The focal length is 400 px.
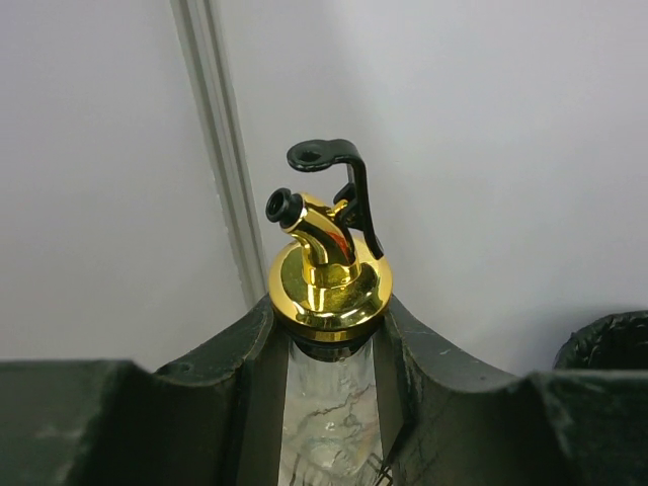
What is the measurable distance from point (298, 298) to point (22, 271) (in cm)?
27.6

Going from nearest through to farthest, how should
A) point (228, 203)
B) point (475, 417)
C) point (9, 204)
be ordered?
point (475, 417), point (9, 204), point (228, 203)

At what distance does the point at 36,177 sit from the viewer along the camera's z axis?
0.280 meters

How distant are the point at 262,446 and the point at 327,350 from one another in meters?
0.038

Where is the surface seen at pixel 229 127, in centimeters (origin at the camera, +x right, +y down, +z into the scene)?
(-11.1, -13.0, 44.0)

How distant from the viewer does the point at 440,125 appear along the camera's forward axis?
1.225 ft

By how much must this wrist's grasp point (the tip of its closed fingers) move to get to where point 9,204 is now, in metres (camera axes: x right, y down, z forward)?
(-0.219, -0.046, 0.118)

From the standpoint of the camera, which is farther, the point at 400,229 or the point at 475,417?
the point at 400,229

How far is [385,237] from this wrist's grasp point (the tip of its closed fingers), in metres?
0.341

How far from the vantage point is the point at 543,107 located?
0.334m

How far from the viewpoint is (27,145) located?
0.270 m

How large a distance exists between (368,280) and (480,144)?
0.306 m

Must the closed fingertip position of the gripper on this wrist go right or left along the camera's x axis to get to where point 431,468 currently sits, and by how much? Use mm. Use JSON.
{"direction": "right", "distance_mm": 17}

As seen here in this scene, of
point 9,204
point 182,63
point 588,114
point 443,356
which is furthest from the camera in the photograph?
point 182,63

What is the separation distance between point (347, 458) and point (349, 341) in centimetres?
6.9

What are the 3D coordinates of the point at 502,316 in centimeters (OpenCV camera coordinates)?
(21.8, 9.1, 49.5)

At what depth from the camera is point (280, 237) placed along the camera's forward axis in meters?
0.547

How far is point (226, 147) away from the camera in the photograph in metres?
0.450

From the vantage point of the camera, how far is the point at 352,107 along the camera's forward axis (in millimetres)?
393

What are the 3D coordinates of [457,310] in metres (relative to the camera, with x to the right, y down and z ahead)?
(0.168, 0.087, 0.518)

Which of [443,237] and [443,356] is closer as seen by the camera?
[443,356]

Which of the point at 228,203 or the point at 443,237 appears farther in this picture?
the point at 228,203

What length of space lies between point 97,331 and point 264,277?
10.56 inches

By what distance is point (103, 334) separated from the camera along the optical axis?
1.219 ft

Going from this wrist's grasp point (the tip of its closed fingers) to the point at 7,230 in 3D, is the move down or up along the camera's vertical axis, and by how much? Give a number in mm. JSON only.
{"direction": "up", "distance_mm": 28}

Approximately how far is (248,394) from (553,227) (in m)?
0.405

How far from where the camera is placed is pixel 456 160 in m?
0.389
